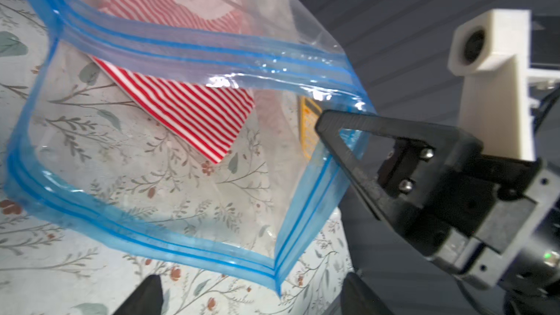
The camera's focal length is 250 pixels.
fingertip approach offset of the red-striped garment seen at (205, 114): 21 centimeters
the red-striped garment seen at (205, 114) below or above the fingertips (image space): above
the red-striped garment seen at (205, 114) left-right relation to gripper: left
